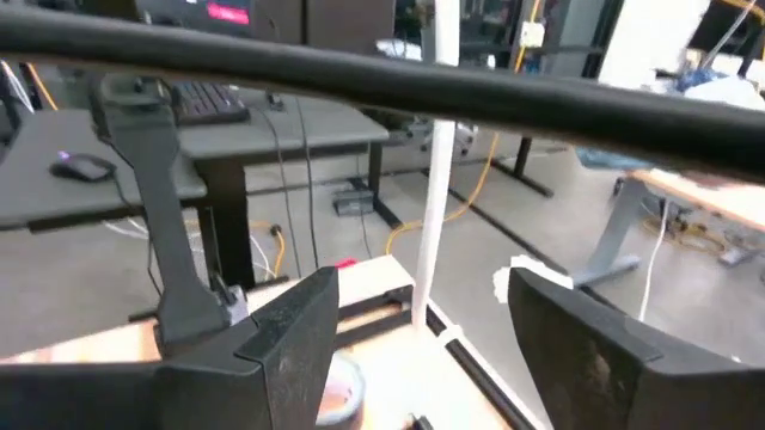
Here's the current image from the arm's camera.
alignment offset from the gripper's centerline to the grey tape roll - 2.2 inches to the left / 12.9 inches down
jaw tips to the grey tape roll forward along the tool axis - 11.4 inches
